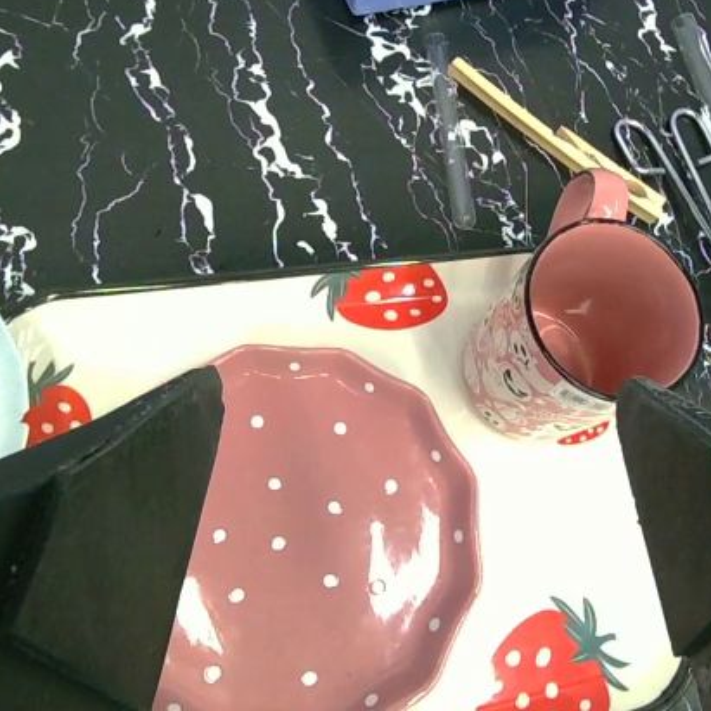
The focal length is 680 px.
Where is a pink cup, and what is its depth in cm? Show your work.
Location: (599, 312)
Endpoints: (524, 436), (653, 239)
Size in the image = √((653 − 524)² + (436 − 239)²) = 235 px
True size ≈ 12.4 cm
Depth = focal length × true size ÷ size in the image = 680 × 12.4 ÷ 235 = 35.9 cm
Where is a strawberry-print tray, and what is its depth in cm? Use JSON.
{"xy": [564, 594], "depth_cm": 36.5}
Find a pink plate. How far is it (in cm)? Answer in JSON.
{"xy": [331, 585], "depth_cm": 33.5}
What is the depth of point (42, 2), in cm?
43.3
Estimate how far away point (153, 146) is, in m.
0.414
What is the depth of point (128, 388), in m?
0.356
